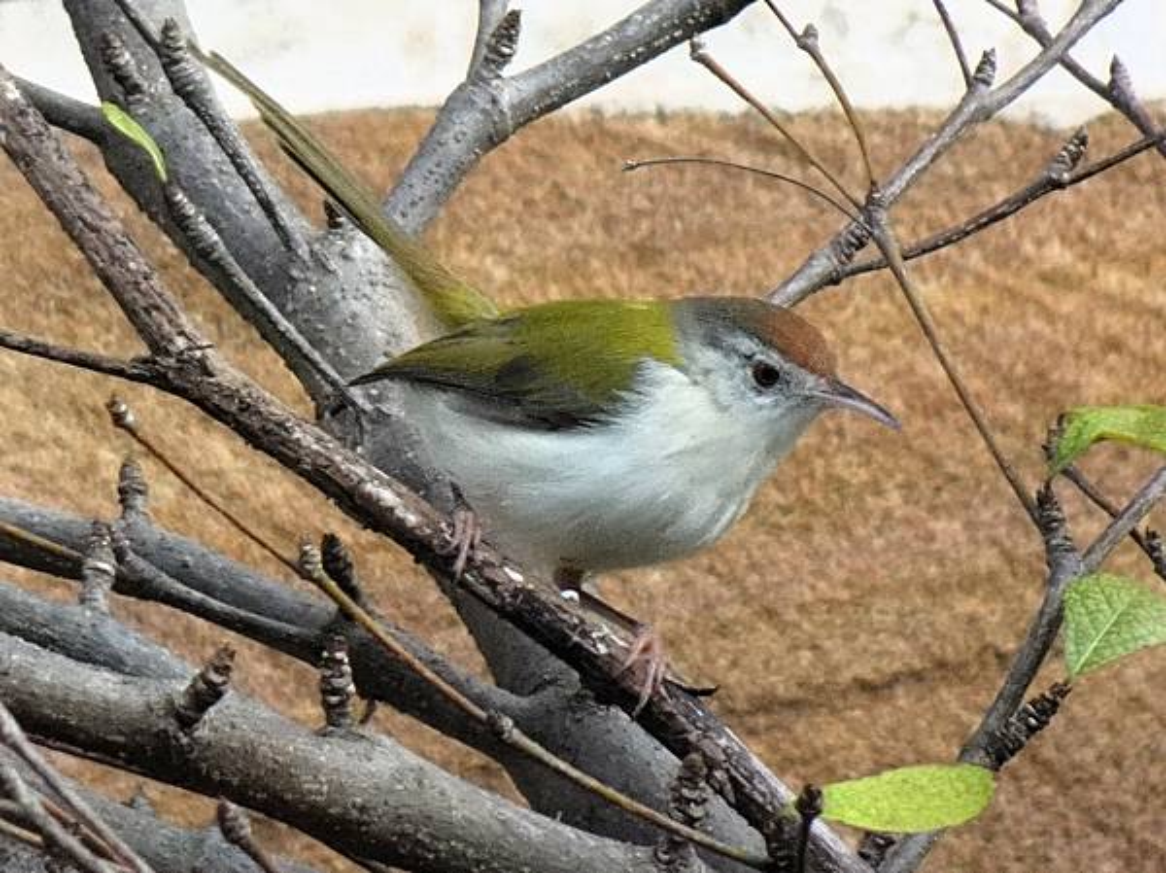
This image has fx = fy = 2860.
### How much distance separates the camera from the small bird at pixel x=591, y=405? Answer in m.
Its depth is about 0.443m.

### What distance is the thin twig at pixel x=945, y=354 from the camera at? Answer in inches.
Close to 13.9in.

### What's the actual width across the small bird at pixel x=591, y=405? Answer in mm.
Best guess: 45mm.

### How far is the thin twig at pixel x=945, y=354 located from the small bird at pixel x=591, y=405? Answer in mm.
The distance is about 100mm.

